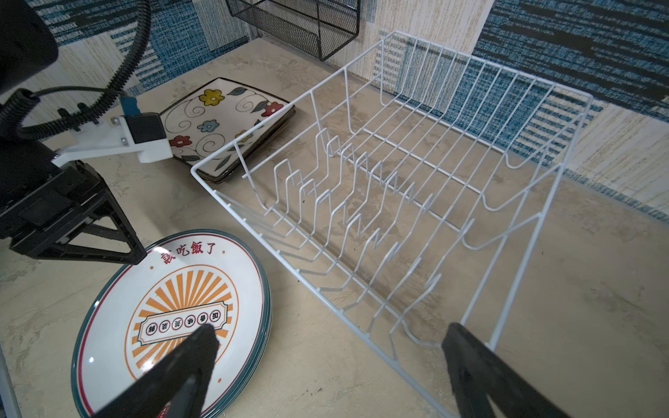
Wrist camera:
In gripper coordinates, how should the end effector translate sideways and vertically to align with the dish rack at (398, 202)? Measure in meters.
0.114 m to the right / 0.080 m down
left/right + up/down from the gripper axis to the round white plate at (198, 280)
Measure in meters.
0.168 m to the left / 0.130 m down
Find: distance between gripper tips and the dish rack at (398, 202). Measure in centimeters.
Around 31.4 cm
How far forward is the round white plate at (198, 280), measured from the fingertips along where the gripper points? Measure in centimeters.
Around 17.1 cm
